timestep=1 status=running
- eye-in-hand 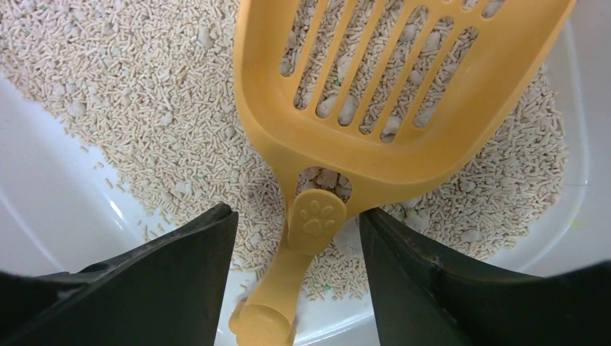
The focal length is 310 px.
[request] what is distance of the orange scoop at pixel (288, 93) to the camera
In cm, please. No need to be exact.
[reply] 14
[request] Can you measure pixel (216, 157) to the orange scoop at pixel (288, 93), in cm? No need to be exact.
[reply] 6
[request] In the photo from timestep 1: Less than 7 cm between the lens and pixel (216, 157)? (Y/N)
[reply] N.
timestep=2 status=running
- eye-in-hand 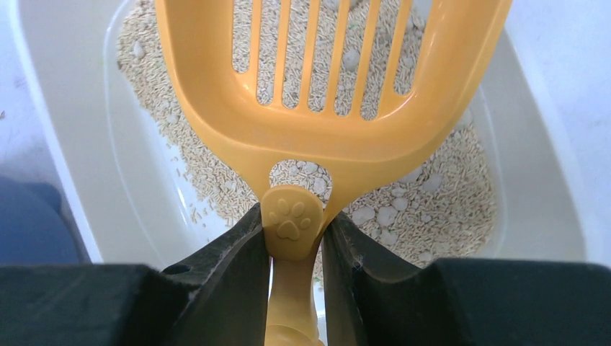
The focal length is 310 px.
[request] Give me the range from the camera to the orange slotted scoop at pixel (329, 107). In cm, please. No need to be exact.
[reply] 13
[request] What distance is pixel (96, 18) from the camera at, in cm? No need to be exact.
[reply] 25
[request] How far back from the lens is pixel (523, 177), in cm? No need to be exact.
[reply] 19
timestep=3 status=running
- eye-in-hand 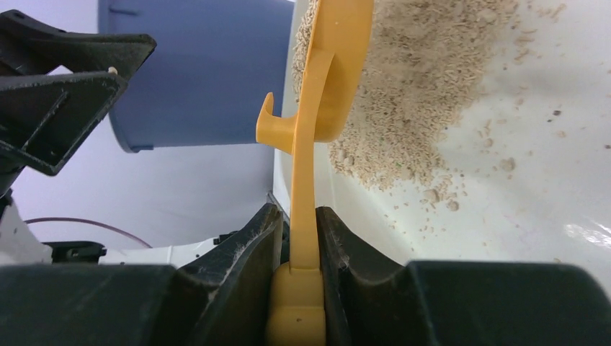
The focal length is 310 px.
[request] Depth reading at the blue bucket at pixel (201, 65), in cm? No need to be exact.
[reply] 35
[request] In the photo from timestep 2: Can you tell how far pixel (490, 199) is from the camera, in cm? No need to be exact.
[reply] 22
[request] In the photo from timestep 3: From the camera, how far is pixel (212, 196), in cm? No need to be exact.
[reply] 85
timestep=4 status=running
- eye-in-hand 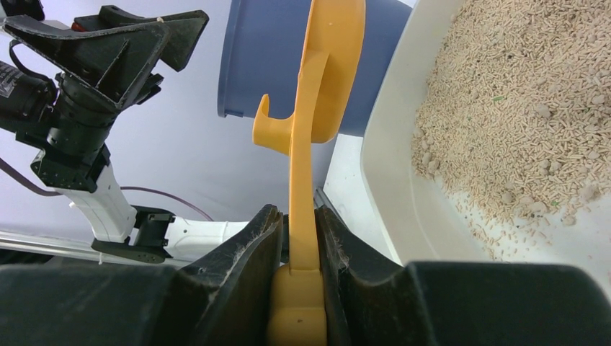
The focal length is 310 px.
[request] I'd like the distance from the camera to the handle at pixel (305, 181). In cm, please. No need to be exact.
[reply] 12
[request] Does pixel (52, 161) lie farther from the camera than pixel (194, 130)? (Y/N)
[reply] N.
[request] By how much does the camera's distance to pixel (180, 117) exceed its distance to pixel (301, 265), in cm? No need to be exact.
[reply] 70
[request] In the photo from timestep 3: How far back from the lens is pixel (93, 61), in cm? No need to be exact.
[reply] 28
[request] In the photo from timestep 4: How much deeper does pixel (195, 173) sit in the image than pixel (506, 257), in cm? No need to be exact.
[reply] 58
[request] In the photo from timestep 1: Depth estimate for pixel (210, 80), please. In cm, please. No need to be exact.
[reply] 16
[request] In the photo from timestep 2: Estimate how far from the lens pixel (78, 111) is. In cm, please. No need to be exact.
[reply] 22
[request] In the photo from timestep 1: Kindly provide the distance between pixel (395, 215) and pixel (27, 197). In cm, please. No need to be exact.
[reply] 20
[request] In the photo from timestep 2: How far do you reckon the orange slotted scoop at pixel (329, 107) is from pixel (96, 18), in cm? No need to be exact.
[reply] 23
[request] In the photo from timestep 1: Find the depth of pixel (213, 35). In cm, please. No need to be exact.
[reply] 15
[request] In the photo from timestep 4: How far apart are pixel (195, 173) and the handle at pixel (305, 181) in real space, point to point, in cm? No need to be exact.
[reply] 77
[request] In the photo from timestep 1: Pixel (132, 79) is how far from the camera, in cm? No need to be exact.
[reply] 17
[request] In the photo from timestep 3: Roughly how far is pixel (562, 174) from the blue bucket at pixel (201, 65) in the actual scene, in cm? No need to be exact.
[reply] 34
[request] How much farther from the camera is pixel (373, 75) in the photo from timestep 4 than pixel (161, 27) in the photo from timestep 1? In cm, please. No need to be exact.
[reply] 24
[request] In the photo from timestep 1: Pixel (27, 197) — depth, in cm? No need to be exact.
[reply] 16
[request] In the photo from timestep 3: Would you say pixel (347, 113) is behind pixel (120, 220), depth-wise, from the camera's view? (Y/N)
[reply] N.
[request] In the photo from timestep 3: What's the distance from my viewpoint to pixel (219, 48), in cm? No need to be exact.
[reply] 36
